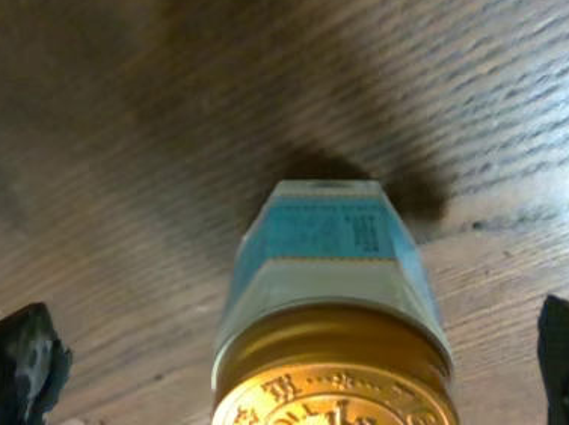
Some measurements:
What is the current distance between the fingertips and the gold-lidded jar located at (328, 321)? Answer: about 24 millimeters
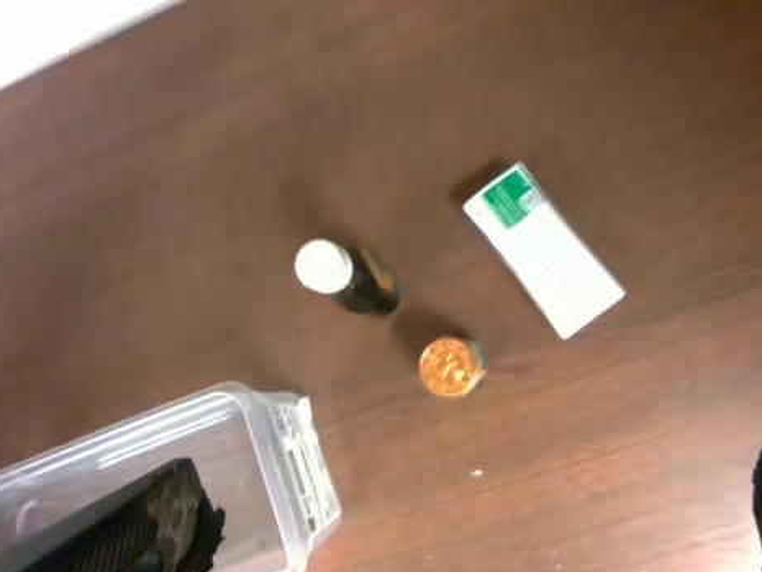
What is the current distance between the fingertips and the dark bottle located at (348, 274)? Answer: about 238 millimeters
